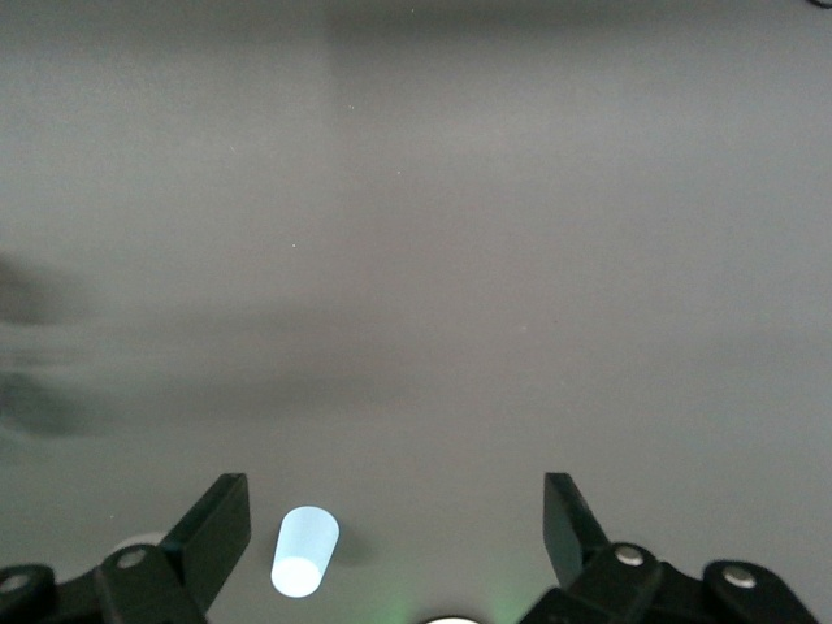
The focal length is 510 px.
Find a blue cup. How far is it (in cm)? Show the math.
Location: (306, 550)
Edge pixels: (276, 545), (331, 559)
Apparent span = sqrt((331 - 276)^2 + (559 - 545)^2) = 57 px
Actual span ≈ 6.7 cm
Depth = focal length * actual span / apparent span = 510 * 6.7 / 57 = 59.9 cm
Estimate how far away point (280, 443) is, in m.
0.62
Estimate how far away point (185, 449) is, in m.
0.62
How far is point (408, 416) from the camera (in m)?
0.62
